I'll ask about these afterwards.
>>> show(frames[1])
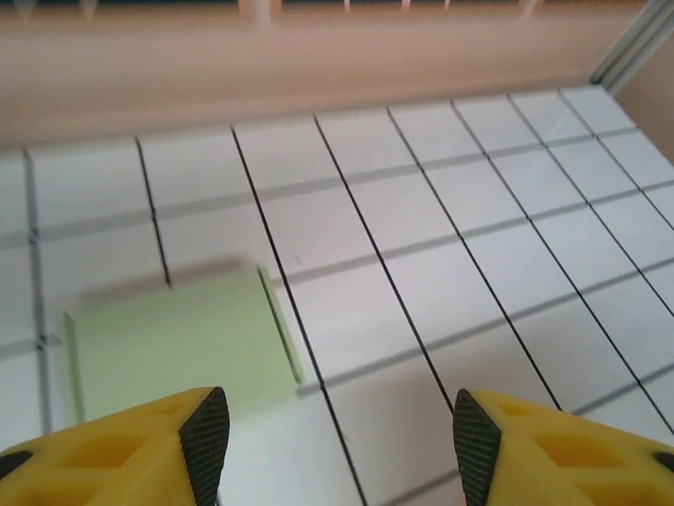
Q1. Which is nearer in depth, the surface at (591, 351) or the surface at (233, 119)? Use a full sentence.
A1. In this photo, of the surface at (591, 351) and the surface at (233, 119), the one closer to the camera is the surface at (591, 351).

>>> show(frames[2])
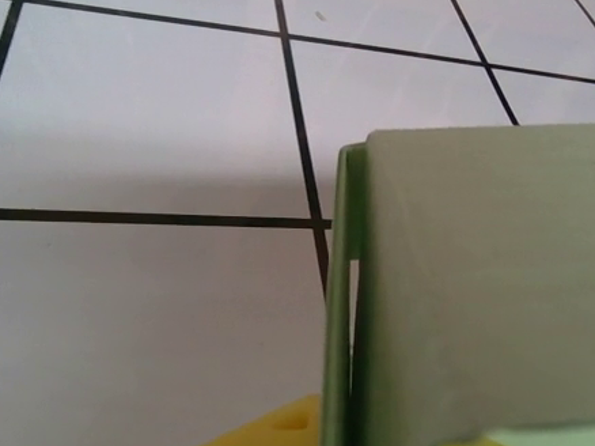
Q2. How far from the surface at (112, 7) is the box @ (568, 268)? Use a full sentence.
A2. The box @ (568, 268) and the surface at (112, 7) sit about 20 cm from each other.

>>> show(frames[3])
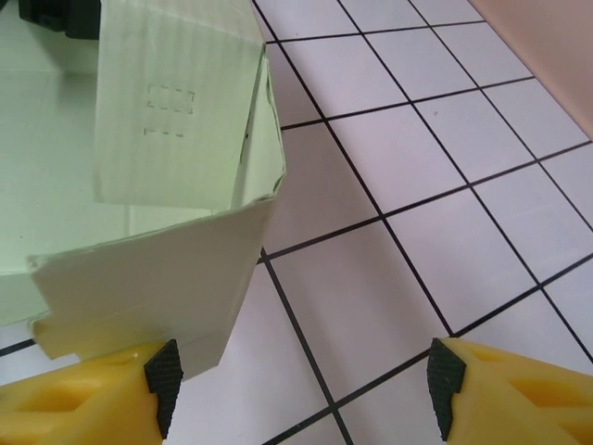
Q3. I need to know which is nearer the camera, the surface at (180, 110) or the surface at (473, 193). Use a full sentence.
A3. Of the surface at (180, 110) and the surface at (473, 193), the lower depth value goes to the surface at (180, 110).

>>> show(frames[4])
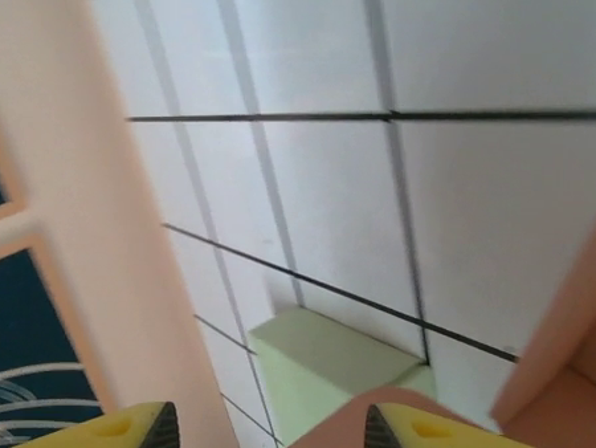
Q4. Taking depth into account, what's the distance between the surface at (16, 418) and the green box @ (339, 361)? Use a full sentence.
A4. A straight line from the surface at (16, 418) to the green box @ (339, 361) would be 36 cm long.

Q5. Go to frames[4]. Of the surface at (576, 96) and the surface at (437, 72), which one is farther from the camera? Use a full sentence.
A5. Of the pair the surface at (437, 72) and the surface at (576, 96), the one farther out is the surface at (437, 72).

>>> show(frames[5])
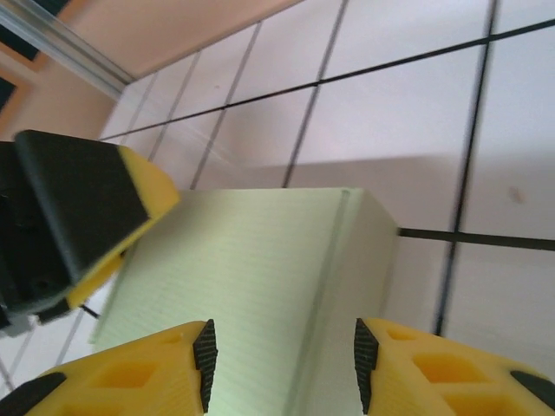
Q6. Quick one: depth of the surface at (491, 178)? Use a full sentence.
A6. The surface at (491, 178) lies at roughly 14 cm from the camera.

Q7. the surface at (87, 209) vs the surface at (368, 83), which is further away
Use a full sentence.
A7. Of the surface at (87, 209) and the surface at (368, 83), the camera is farther from the surface at (368, 83).

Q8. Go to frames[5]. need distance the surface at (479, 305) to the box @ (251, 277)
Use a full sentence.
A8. The direct distance between the surface at (479, 305) and the box @ (251, 277) works out to 8 cm.

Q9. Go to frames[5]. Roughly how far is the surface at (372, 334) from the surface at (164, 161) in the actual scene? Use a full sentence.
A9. The distance of the surface at (372, 334) from the surface at (164, 161) is about 29 cm.

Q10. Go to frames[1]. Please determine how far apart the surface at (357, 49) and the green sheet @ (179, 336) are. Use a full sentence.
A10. As the crow flies, the surface at (357, 49) to the green sheet @ (179, 336) is 38 cm.

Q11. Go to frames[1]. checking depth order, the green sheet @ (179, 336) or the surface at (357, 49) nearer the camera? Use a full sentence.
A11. Of the green sheet @ (179, 336) and the surface at (357, 49), the lower depth value goes to the green sheet @ (179, 336).

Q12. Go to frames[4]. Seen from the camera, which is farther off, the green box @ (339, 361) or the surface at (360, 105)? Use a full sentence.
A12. Between the green box @ (339, 361) and the surface at (360, 105), the object deeper in the scene is the green box @ (339, 361).

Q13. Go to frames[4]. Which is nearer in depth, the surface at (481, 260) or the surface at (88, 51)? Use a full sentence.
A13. In the depth comparison of the surface at (481, 260) and the surface at (88, 51), the closer one is the surface at (481, 260).

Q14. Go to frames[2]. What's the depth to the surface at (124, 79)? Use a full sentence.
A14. The surface at (124, 79) appears at a camera distance of 19 cm.

